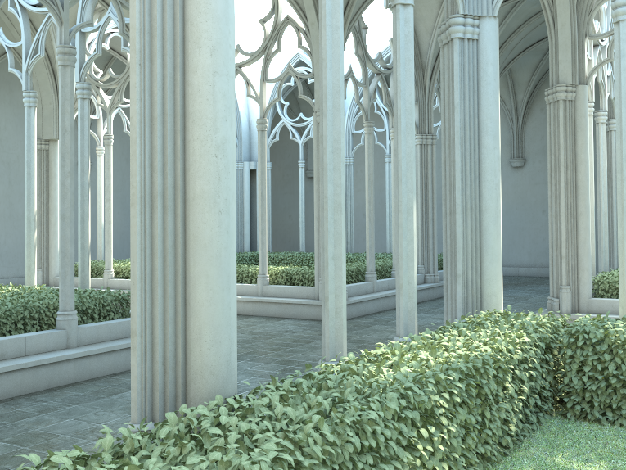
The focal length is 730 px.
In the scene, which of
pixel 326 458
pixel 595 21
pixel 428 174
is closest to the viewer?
pixel 326 458

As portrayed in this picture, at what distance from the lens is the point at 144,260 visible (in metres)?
3.84

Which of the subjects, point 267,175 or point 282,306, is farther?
point 267,175

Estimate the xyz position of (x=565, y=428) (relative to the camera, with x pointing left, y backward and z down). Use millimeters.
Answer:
(-2136, -6134, 1639)

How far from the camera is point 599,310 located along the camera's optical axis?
11.6 meters

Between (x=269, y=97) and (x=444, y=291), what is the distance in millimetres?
18312

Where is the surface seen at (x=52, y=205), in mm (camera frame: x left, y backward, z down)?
(6596, -18684, -745)

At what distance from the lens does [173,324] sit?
390 centimetres

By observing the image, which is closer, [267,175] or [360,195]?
[267,175]

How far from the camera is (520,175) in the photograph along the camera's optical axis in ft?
81.8

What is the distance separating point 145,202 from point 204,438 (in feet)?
4.20

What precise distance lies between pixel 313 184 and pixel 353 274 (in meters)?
14.1

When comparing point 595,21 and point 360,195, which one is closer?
point 595,21

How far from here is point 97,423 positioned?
22.6 feet

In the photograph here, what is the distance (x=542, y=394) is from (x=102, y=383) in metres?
4.98

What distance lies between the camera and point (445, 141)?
8.08 metres

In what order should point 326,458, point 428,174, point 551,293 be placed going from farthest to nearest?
point 428,174 > point 551,293 > point 326,458

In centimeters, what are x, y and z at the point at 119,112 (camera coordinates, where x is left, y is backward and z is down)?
(552, -2088, -350)

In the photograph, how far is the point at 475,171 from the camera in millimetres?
7769

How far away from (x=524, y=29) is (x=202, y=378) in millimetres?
18696

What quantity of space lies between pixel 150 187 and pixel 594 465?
3.73 metres

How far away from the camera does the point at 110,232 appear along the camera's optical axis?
17.7 metres

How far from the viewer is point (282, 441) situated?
3.15m
